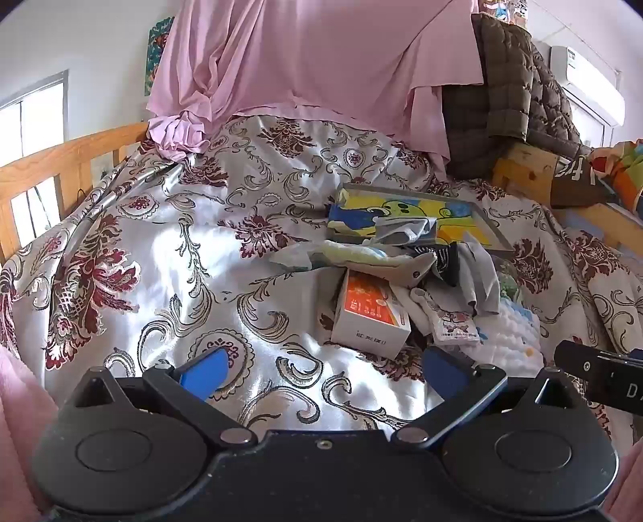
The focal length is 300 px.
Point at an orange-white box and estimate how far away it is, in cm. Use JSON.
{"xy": [372, 315], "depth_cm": 30.8}
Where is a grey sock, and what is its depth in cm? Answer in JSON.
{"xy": [480, 281], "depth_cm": 32.5}
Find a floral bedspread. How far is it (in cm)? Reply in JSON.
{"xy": [161, 249], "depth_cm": 30.7}
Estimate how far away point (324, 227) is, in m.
0.591
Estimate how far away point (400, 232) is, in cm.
37.2
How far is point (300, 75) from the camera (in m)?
0.940
